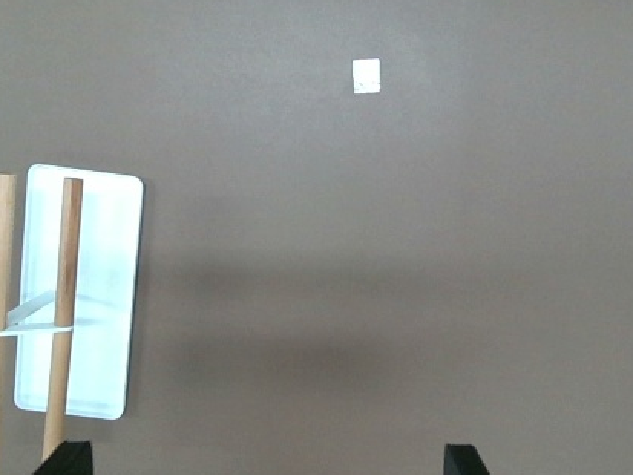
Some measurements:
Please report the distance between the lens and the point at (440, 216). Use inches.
22.4
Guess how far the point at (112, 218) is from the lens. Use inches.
21.8
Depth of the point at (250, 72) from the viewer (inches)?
21.4
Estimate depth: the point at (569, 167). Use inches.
22.2
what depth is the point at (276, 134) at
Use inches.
21.7
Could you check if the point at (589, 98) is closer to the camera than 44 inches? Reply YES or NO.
YES
